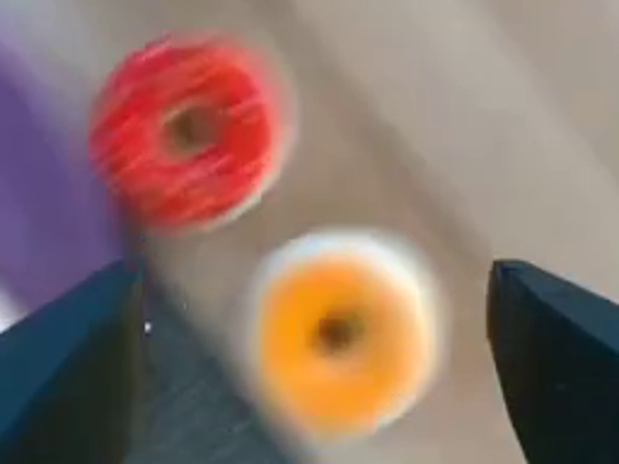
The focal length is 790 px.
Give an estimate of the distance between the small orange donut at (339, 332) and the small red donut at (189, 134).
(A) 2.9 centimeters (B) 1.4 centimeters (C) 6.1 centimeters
C
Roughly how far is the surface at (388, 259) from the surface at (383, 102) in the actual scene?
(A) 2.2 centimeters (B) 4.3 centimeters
B
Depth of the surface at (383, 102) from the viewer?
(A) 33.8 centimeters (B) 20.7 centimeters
B
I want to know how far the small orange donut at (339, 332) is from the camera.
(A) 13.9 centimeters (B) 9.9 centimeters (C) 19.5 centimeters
C
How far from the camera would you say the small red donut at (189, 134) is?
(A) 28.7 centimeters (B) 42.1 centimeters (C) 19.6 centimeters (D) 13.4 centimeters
C
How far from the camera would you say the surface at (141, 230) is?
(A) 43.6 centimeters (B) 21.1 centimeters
B
